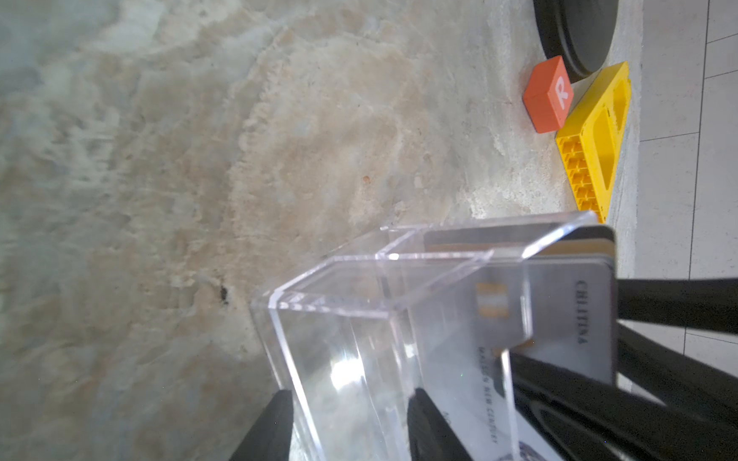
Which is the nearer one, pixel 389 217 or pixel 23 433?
pixel 23 433

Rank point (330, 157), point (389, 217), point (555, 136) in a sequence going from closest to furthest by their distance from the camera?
point (330, 157), point (389, 217), point (555, 136)

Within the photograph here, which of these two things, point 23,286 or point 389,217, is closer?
point 23,286

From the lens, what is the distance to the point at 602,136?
0.29 meters

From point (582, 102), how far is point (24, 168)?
13.89 inches

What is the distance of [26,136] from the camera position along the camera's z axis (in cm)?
5.6

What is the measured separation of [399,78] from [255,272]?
0.10m

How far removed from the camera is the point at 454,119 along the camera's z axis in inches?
5.96

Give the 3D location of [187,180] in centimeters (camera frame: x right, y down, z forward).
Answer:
(-5.0, -1.3, 7.5)

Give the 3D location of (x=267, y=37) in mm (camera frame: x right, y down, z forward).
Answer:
(-32, -57, 89)

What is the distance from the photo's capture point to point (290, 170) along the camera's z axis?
0.09m

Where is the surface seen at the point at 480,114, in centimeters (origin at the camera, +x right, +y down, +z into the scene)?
(6.2, -6.1, 16.7)

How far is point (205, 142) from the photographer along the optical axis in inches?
3.05

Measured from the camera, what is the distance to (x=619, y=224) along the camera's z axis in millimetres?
378

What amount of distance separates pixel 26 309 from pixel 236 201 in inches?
1.97

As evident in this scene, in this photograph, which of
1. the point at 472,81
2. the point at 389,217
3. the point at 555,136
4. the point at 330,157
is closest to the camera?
the point at 330,157

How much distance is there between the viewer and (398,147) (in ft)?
0.41

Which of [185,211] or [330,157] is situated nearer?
[185,211]

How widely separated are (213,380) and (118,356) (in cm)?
2.5

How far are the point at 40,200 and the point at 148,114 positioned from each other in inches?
1.15

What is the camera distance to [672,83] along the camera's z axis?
0.45m

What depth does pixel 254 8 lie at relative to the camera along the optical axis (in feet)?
0.28
